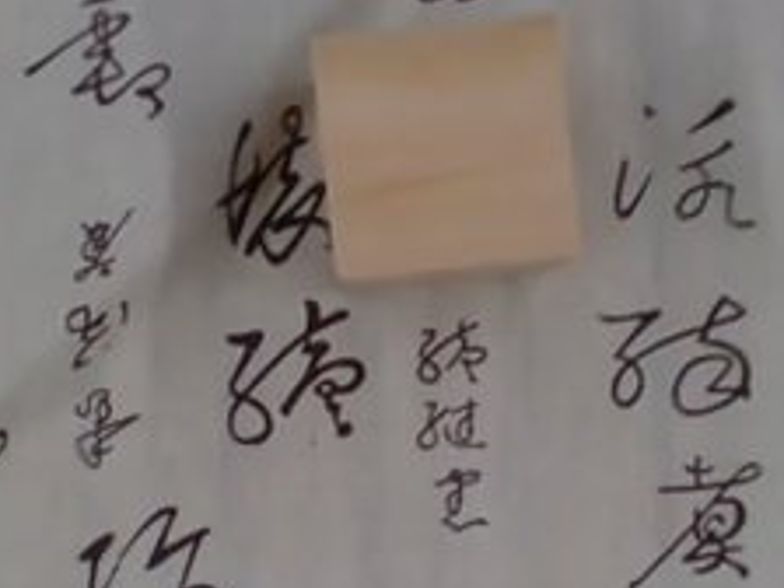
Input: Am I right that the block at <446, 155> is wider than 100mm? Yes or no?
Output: No
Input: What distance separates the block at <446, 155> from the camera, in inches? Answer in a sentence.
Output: From where the picture was taken, the block at <446, 155> is about 15.1in away.
